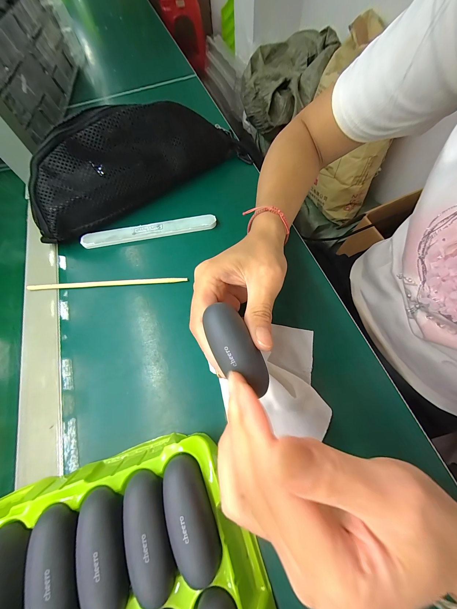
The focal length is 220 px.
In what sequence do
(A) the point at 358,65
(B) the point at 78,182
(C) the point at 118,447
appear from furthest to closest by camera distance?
(B) the point at 78,182 > (A) the point at 358,65 > (C) the point at 118,447

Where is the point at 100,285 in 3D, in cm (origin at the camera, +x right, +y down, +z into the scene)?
(-15.2, -2.3, 26.5)

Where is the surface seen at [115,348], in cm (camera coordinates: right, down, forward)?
(-11.8, 4.7, 23.4)

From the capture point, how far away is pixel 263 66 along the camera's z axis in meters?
0.94

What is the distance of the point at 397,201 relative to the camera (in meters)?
0.67

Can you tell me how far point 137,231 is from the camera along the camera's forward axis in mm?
289

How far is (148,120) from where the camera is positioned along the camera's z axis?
0.891ft

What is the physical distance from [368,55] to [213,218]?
0.690 ft

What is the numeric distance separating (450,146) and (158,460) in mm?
336

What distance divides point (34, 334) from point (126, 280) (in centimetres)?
11.3

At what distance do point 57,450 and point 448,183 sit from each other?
0.41 m

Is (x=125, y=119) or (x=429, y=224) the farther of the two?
(x=125, y=119)

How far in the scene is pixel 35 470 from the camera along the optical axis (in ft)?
0.63

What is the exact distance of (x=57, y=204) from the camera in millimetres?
257

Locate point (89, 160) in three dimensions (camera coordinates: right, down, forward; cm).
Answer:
(-16.4, -17.0, 26.4)

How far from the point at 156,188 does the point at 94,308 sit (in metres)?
0.18

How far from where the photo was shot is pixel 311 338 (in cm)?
22.7

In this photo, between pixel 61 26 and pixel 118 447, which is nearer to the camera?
pixel 118 447

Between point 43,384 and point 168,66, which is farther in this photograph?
point 168,66

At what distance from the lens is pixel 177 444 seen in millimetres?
169

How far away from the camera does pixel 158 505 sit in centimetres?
14.8

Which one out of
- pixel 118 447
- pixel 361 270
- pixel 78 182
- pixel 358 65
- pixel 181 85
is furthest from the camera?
pixel 181 85

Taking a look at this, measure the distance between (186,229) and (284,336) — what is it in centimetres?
18.2
